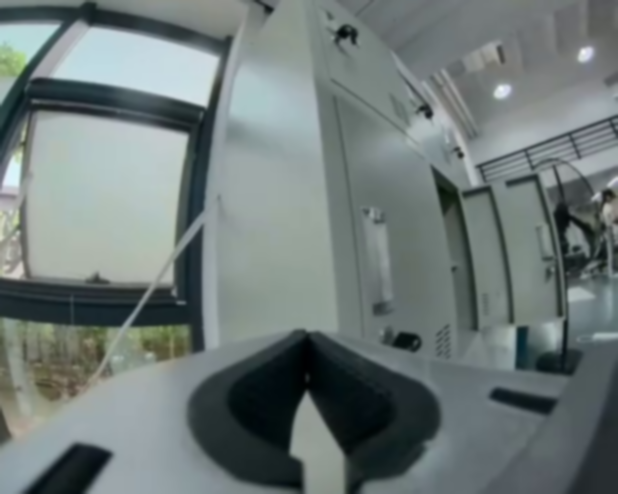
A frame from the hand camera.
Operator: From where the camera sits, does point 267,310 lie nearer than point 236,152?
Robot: Yep.
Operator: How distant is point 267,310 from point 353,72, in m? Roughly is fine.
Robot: From point 353,72 to point 267,310 it is 0.38 m.
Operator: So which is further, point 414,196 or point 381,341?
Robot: For point 414,196 versus point 381,341, the deeper object is point 414,196.
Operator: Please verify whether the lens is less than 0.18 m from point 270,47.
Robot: Nope.
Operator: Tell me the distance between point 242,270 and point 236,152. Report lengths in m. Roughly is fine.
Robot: The estimated distance from point 236,152 to point 242,270 is 0.27 m.
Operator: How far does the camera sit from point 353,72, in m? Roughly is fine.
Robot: Along the camera's viewing axis, point 353,72 is 0.26 m out.
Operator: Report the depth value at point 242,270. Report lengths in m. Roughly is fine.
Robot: In camera coordinates, point 242,270 has a depth of 0.33 m.
